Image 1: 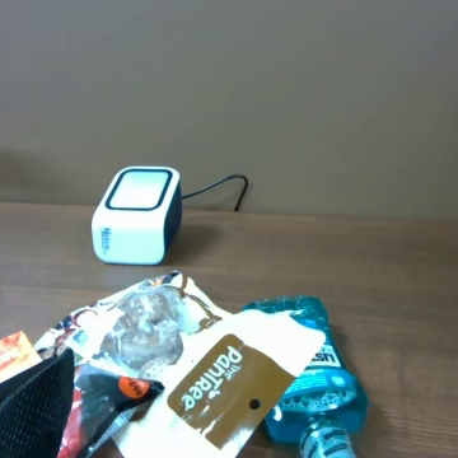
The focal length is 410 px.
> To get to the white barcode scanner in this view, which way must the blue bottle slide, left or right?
left
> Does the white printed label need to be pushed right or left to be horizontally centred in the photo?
left
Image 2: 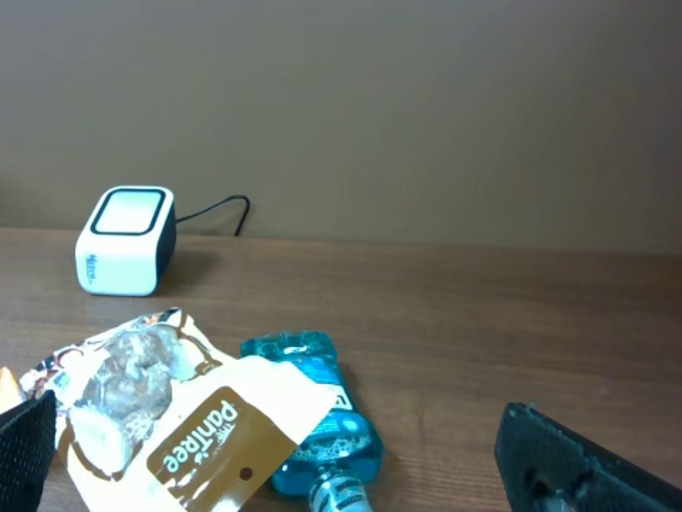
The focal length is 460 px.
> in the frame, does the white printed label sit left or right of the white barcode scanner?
right
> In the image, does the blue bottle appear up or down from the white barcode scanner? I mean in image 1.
down
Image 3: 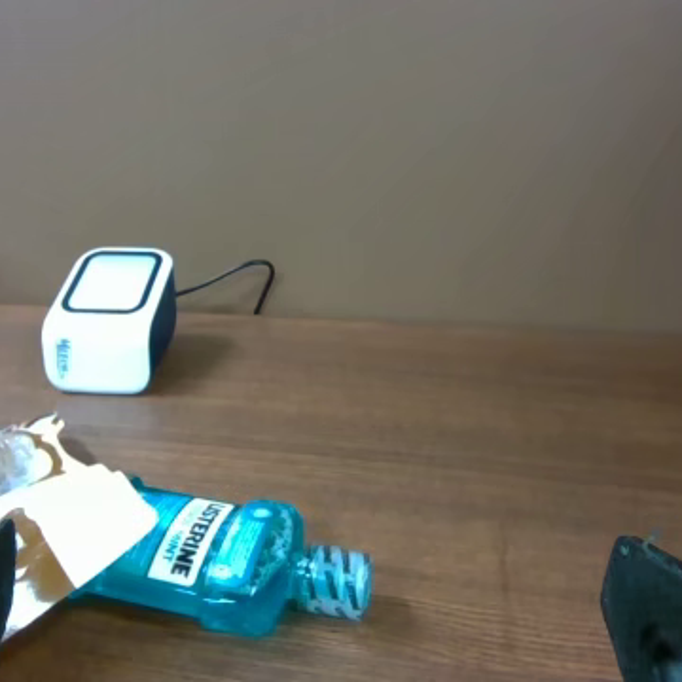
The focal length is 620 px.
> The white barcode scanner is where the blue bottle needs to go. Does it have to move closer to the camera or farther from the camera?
farther
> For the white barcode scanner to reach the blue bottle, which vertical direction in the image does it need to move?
down
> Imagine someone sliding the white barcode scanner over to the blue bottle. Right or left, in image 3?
right
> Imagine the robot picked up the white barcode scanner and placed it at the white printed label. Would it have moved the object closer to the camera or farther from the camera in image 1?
closer
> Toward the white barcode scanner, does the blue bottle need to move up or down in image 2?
up
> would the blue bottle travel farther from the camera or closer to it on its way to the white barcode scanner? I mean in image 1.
farther
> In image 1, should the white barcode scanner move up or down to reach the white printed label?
down
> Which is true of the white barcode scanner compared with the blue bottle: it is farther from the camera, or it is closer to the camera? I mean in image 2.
farther
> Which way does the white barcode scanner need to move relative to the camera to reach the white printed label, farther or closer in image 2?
closer
